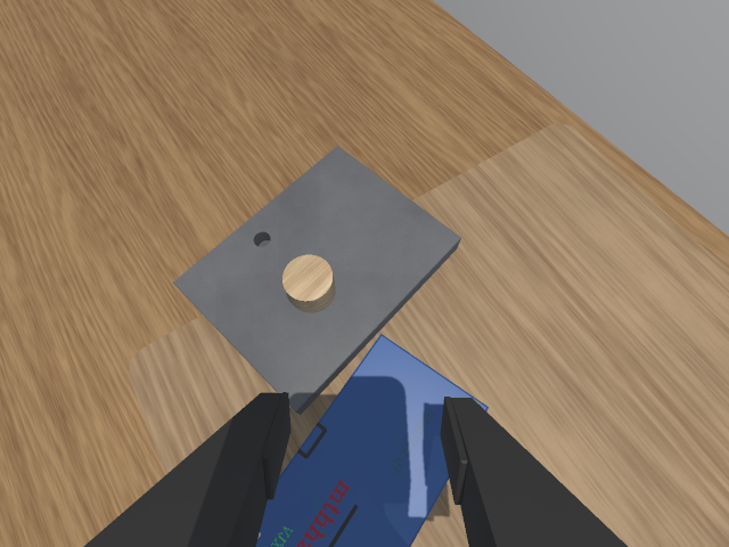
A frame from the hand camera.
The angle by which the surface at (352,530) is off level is 0°.
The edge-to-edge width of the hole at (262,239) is 1.1cm.
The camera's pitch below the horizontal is 66°.
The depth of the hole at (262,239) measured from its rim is 1.2cm.
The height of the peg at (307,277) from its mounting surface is 2.1cm.
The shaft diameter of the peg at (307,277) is 2.9cm.
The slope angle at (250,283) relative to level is 0°.
